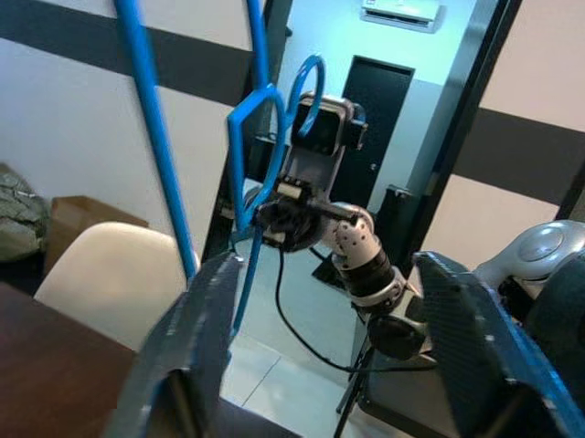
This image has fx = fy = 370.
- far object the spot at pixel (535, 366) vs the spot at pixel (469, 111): The spot at pixel (469, 111)
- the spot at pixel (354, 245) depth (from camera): 377 mm
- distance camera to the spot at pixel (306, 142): 318 mm
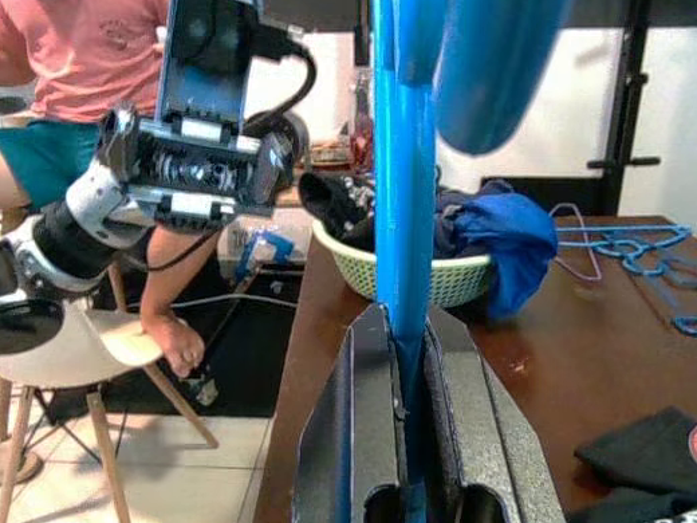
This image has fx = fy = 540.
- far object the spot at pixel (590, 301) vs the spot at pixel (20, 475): The spot at pixel (20, 475)
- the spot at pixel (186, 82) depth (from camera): 273 mm
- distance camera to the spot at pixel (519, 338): 577 mm
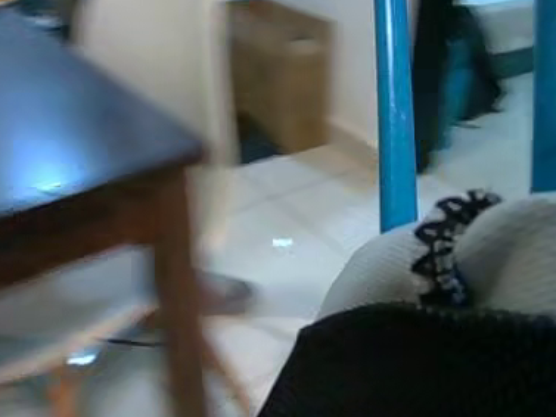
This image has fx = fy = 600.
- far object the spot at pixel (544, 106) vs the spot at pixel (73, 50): The spot at pixel (73, 50)
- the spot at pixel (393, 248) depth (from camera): 83 mm
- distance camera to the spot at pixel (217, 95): 855 mm
